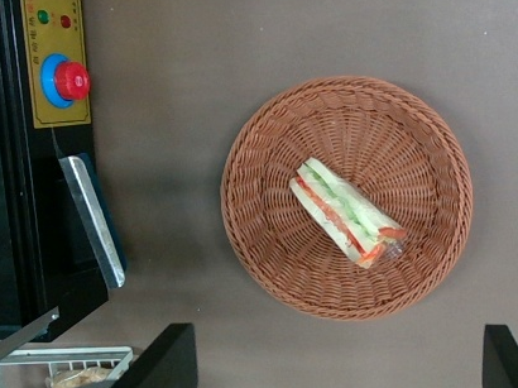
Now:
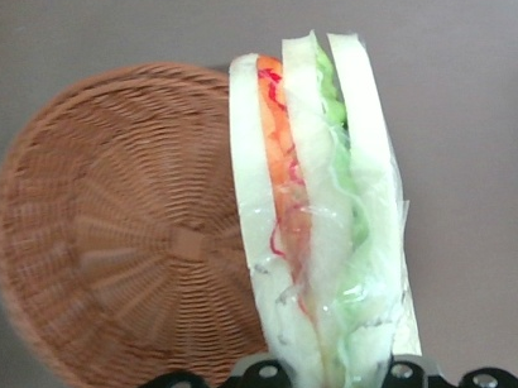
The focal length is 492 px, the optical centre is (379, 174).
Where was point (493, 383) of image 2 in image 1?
on the gripper
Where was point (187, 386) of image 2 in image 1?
on the gripper
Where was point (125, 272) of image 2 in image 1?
[296, 206]
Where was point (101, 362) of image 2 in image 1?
[271, 264]
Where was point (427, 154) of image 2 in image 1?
[515, 167]
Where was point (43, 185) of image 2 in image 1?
[263, 138]
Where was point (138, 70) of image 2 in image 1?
[358, 80]
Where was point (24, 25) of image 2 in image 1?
[266, 27]
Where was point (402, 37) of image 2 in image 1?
[517, 89]
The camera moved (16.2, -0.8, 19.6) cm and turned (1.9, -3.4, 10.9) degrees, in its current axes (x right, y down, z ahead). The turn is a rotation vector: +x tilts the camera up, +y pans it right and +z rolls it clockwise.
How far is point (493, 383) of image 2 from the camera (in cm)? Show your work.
Same point in image 1: it moves with the camera, so can't triangulate
Depth: about 10.9 cm
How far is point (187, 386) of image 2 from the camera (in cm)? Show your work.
Same point in image 1: it moves with the camera, so can't triangulate
Depth: about 11.1 cm
